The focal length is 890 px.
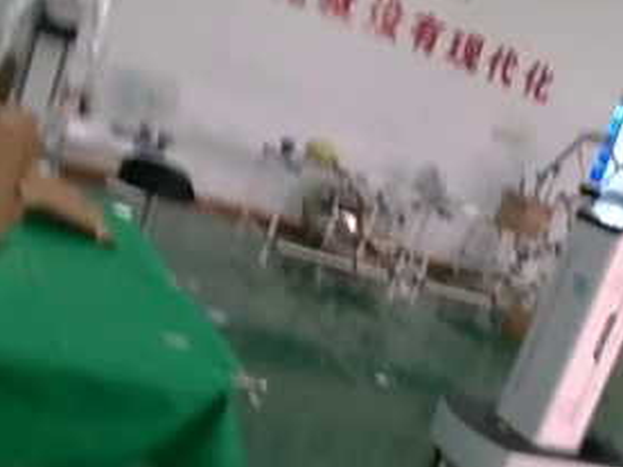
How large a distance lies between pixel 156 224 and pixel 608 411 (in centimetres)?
327.1

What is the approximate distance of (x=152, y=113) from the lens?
6.98 meters

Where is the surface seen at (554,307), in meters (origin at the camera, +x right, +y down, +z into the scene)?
(0.902, 0.277, 3.234)

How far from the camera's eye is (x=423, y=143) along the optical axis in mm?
7748

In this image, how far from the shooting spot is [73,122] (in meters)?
4.56

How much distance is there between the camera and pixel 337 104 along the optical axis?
292.30 inches

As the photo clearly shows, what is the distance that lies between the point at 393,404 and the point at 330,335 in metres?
0.90

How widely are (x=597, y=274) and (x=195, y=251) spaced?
3.23 m

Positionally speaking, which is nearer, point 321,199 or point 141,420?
point 141,420

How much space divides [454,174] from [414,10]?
4.896 ft

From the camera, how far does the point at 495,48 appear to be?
7732 millimetres

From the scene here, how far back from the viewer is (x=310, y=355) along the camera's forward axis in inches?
174.41

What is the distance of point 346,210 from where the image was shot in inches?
275.18

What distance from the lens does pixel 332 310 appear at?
5.46m

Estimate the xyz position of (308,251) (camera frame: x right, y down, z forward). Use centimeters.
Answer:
(-1.6, 13.6, 656.0)

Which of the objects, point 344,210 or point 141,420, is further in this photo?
point 344,210

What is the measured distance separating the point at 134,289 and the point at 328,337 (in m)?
3.08

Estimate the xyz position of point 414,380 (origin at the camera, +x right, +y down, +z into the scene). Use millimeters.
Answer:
(539, 765, 4575)

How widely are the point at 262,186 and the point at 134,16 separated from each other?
65.77 inches

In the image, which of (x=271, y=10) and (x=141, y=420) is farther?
(x=271, y=10)

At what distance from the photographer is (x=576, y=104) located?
811.2 cm
